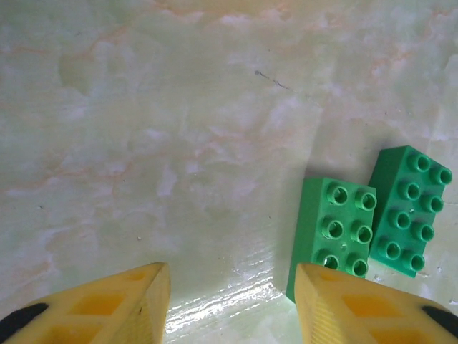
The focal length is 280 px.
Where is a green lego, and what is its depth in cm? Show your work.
Location: (409, 180)
Edges: (383, 263), (419, 152)
Size in pixels = √((419 - 383)² + (263 - 152)²) = 117 px
Real size ≈ 6.0 cm
Depth = focal length · real size / size in pixels = 280 · 6.0 / 117 = 14.4 cm
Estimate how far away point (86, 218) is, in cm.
12.6
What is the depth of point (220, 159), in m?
0.14
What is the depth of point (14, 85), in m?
0.12
